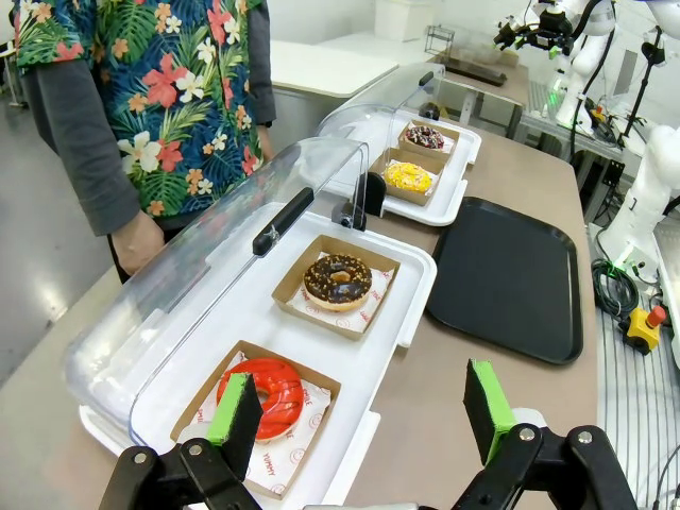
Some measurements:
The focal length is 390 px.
Input: Looking at this photo, what's the depth of pixel (299,274) (m)? No need to be exact. Leave out the unit.
Output: 0.54
Input: Estimate how far from the lens pixel (291,395) is. I need it in m. No need to be exact. Leave out the unit.
Output: 0.38
Input: What's the depth to pixel (78,366) (m)? No need to be exact. Leave out the unit.
Output: 0.26
